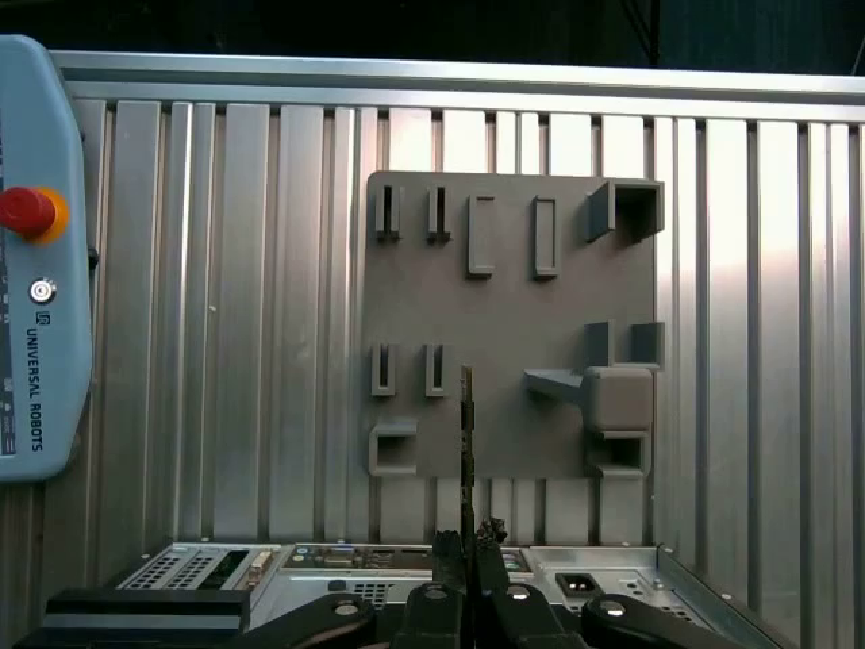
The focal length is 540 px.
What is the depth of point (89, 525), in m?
0.372
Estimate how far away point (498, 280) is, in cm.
38.1
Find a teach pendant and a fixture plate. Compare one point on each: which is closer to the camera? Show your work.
Teach pendant: pixel (34, 271), depth ≈ 34.2 cm
Fixture plate: pixel (514, 326), depth ≈ 38.1 cm
Compare the depths: 34.2 < 38.1
Closer to the camera: teach pendant
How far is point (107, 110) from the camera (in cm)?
38.6
